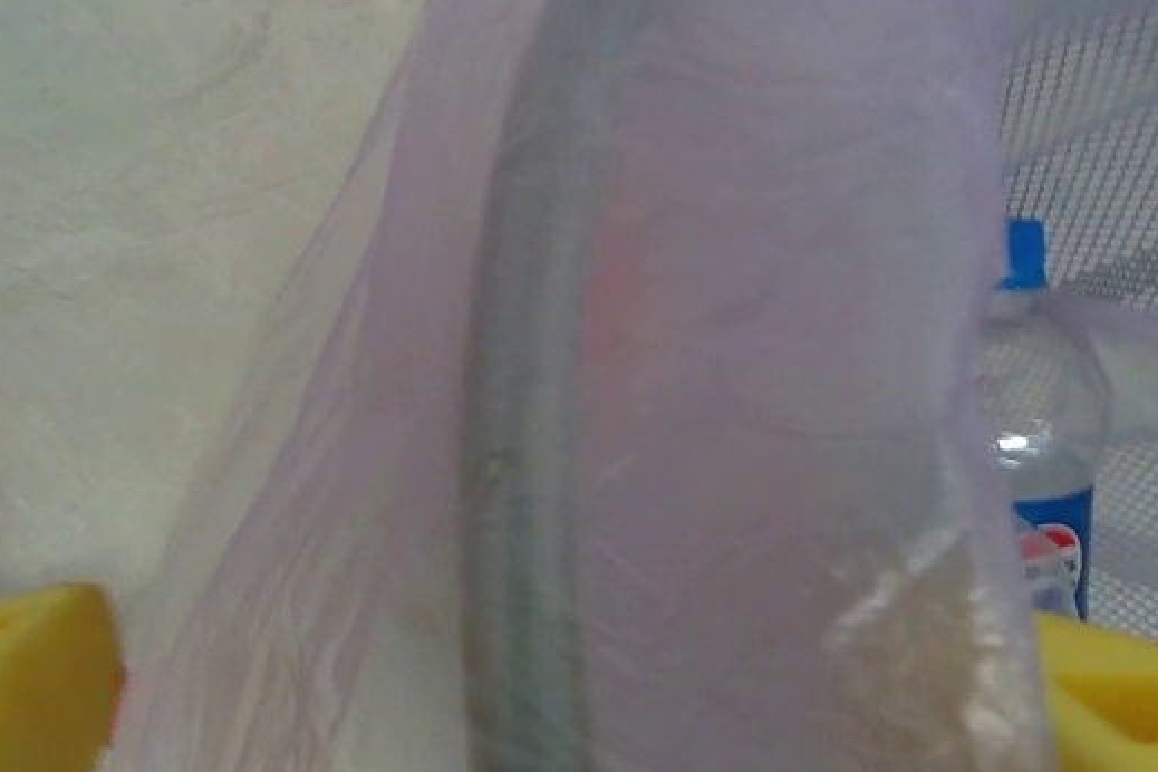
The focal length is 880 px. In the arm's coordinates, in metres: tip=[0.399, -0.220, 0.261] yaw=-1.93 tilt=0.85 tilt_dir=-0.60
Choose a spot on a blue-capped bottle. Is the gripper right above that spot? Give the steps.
Blue-capped bottle: pixel (1040, 407)
Going straight down, the gripper lands at: (301, 630)
Offset right in the picture ≈ 0.182 m
Offset up in the picture ≈ 0.053 m
Picture right, in the arm's axes = (cos(yaw), sin(yaw)) = (cos(-1.93), sin(-1.93)) = (-0.352, -0.936)
Picture up, in the arm's axes = (-sin(yaw), cos(yaw)) = (0.936, -0.352)
Move = offset right * picture right + offset up * picture up = 0.182 * (-0.352, -0.936) + 0.053 * (0.936, -0.352) = (-0.014, -0.189) m
Target = tip + move = (0.399, -0.220) + (-0.014, -0.189) = (0.385, -0.409) m
Distance to move = sqrt((-0.014)^2 + (-0.189)^2) = 0.190 m
Lined up (within 0.02 m)? 0.190 >= 0.02, so no
